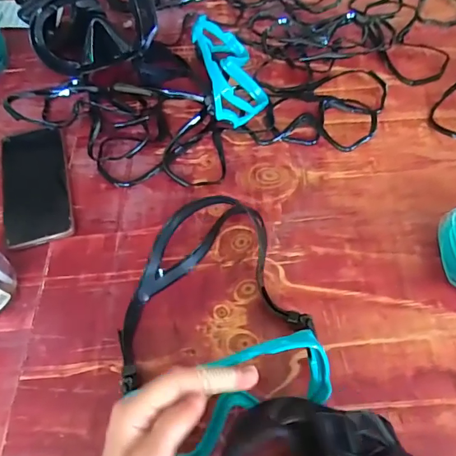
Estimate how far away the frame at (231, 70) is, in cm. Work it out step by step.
Endpoints: (200, 15), (247, 122)
Physical span ≈ 14.7 cm
Span in pixels = √((247 - 200)² + (122 - 15)²) = 117 px
Focal length ≈ 430 px
Depth = focal length · physical span / span in pixels = 430 · 14.7 / 117 = 54.0 cm
